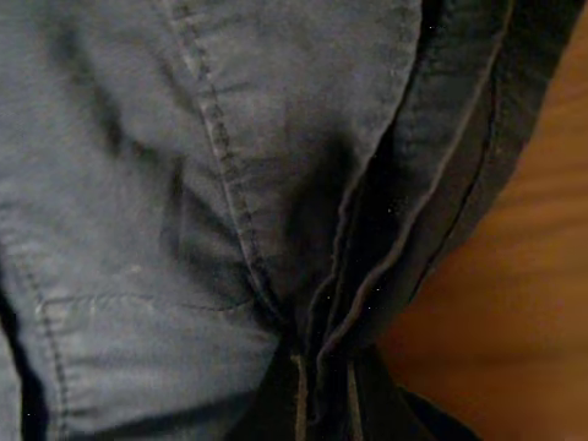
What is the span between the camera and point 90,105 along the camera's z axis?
0.133 m

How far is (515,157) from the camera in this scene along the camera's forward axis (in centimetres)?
8.7

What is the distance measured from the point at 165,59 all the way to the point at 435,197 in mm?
90

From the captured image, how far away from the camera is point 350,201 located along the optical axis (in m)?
0.099

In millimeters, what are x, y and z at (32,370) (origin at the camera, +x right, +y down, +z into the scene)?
(-82, 48, 132)

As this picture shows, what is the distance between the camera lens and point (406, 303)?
0.094m

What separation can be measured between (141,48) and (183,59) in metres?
0.016

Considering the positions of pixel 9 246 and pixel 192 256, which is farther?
pixel 9 246

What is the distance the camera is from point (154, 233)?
0.121 meters

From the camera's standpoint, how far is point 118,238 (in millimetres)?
126

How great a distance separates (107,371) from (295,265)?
6.7cm

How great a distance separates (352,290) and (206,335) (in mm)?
44

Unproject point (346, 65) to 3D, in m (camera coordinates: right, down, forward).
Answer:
(0.014, -0.041, 0.104)

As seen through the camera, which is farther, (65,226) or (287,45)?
(65,226)

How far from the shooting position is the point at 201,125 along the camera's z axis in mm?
118

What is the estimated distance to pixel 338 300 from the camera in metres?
0.095

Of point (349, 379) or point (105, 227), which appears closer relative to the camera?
point (349, 379)

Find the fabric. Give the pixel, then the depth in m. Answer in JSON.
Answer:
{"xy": [183, 159], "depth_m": 0.120}
